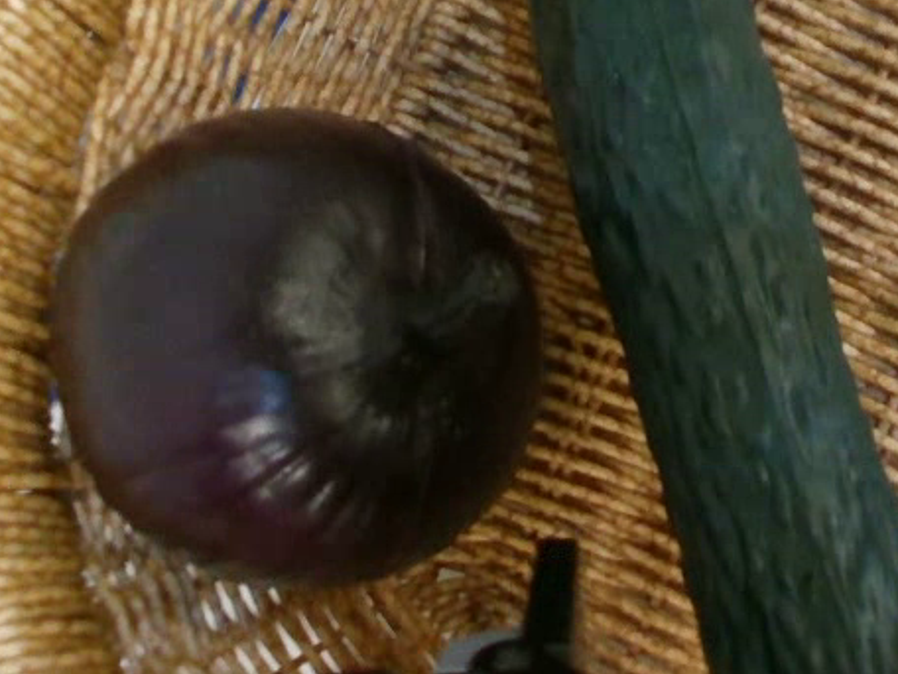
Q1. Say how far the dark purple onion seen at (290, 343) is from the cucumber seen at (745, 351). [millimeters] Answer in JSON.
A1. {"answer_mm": 68}

